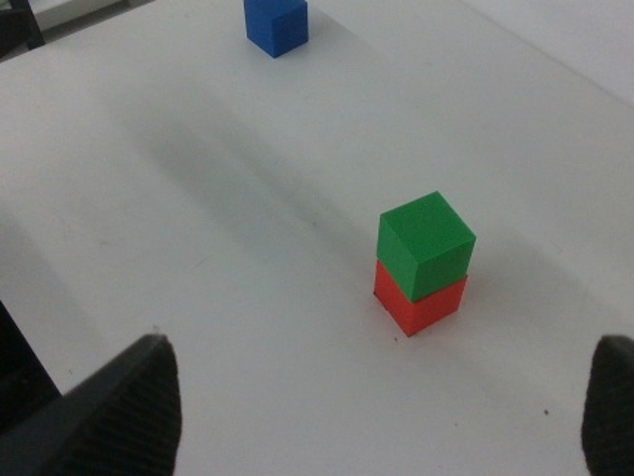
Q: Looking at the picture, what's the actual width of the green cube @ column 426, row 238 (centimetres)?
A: about 6.9 cm
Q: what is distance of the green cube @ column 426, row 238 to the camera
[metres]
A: about 0.471 m
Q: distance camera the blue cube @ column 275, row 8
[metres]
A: about 0.706 m
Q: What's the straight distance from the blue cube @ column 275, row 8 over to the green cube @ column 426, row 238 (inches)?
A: about 14.0 in
